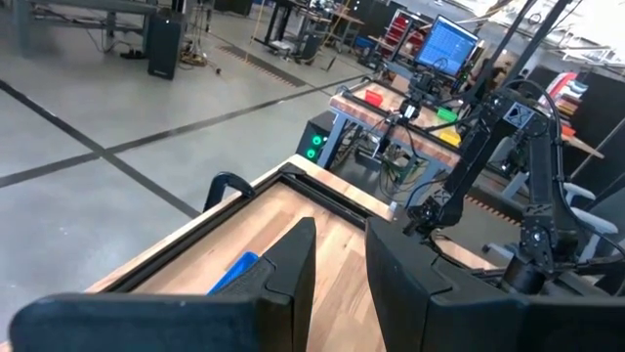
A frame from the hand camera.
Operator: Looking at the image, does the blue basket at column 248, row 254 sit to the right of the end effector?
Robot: No.
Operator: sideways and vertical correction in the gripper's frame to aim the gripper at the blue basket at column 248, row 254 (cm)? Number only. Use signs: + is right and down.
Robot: -11.8, 23.4
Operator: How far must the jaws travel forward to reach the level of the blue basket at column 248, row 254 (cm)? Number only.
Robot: 34.0
